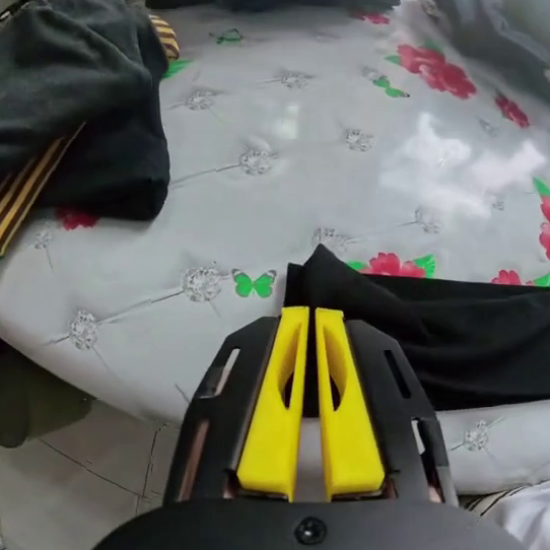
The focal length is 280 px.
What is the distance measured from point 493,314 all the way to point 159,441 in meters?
1.087

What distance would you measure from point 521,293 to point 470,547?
314mm

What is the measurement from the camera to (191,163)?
267 millimetres

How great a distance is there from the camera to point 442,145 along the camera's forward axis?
0.292m

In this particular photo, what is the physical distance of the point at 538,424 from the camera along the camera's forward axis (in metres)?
0.192

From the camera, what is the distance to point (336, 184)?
10.48 inches

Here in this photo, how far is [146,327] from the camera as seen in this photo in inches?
8.61

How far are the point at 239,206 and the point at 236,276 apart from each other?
2.57 inches

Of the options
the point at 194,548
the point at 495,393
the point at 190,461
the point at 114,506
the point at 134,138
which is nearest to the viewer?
the point at 194,548

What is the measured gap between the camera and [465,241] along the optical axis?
256 millimetres

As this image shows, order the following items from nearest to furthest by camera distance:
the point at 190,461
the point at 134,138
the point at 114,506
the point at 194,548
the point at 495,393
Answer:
the point at 194,548
the point at 190,461
the point at 495,393
the point at 134,138
the point at 114,506

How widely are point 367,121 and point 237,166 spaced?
0.520 feet

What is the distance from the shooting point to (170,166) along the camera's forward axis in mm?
266

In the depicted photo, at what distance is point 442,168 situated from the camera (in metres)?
0.281

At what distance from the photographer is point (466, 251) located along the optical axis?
252 millimetres

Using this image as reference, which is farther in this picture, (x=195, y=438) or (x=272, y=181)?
(x=272, y=181)

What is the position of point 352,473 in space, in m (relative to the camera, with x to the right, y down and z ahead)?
(0.017, 0.047, 0.055)

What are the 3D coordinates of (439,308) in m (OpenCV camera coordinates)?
(0.144, 0.027, 0.223)

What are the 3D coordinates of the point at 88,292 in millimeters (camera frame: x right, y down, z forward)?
(-165, 11, 226)

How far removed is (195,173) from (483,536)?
0.990ft

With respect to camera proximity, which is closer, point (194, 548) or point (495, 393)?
point (194, 548)

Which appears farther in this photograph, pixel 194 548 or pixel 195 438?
pixel 195 438

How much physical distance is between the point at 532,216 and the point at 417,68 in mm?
274
